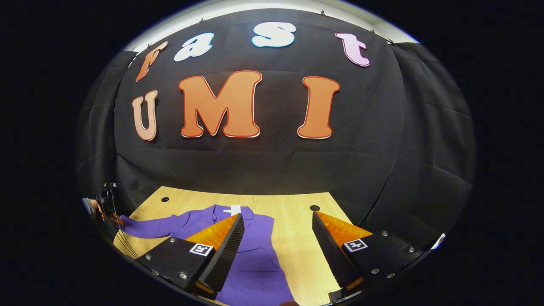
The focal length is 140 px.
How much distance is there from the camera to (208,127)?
0.523 m

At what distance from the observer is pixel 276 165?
0.642m

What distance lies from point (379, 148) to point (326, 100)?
0.434 meters

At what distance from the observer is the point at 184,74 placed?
399 mm

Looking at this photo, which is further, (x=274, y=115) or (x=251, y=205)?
(x=251, y=205)

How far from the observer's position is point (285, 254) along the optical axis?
1.148 ft

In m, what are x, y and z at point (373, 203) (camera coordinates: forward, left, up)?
(0.724, -0.714, -0.378)

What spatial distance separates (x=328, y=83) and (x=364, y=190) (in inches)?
28.07

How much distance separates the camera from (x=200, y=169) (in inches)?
25.03

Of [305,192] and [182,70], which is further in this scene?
[305,192]

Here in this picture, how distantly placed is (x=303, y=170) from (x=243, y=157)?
11.64 inches

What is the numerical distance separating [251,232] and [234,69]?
723 mm

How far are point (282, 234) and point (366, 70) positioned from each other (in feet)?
2.987

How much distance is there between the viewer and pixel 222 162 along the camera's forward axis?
621mm

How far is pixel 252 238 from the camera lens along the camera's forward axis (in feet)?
1.392

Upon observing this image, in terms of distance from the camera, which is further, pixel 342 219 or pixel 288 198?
pixel 288 198

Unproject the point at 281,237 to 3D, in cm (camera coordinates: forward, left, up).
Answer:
(43.7, -3.4, -34.7)

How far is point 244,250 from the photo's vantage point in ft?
1.175

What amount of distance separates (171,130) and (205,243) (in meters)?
0.664

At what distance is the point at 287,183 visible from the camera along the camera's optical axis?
702 mm

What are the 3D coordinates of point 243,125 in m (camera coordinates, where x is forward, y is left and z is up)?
(0.529, 0.118, 0.143)
